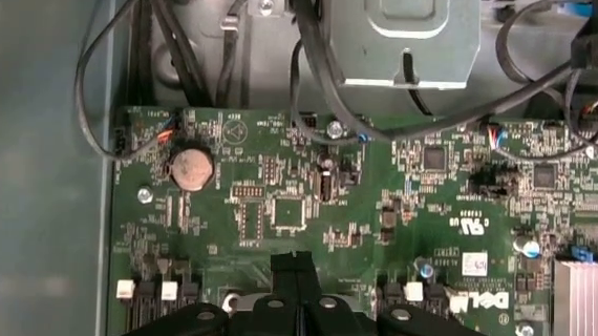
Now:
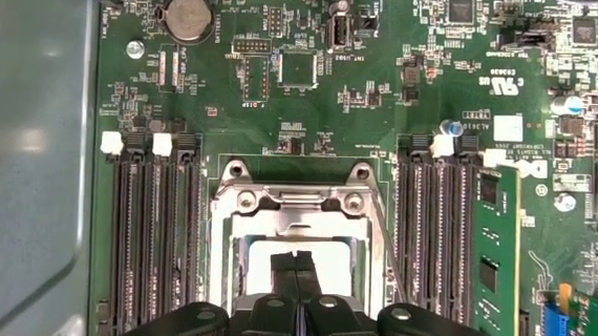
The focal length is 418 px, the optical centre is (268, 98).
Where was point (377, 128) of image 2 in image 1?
[358, 265]
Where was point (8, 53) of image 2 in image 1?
[42, 255]
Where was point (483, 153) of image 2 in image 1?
[449, 296]
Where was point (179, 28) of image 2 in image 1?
[184, 180]
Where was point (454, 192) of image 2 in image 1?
hidden
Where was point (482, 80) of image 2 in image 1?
[452, 221]
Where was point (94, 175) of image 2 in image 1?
[109, 307]
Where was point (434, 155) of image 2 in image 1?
[407, 298]
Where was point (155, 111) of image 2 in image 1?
[163, 249]
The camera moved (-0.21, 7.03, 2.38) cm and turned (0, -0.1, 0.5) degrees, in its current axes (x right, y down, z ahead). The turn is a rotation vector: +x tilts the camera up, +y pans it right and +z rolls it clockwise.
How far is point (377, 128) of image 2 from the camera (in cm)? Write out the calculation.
Match in image 1: (358, 265)
Lens distortion: small
Without the rotation = (358, 265) rotated by (0, 0.1, -0.5) degrees = (360, 264)
Parallax in y = 264 − 128 = 136 px
Pixels from centre = 264 − 98 = 166 px
Depth = (focal length × move down − pixels from centre × move ahead) ÷ parallax = (418 × 7.03 − 166 × 2.38) ÷ 136 = (2938.54 − 395.08) ÷ 136 = 2543.46 ÷ 136 = 18.7 cm
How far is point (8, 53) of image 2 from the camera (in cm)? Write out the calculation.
Match in image 1: (42, 255)
Lens distortion: small
Without the rotation = (42, 255) rotated by (0, 0.1, -0.5) degrees = (44, 257)
Parallax in y = 257 − 53 = 204 px
Pixels from centre = 257 − 98 = 159 px
Depth = (focal length × move down − pixels from centre × move ahead) ÷ parallax = (418 × 7.03 − 159 × 2.38) ÷ 204 = (2938.54 − 378.42) ÷ 204 = 2560.12 ÷ 204 = 12.5 cm
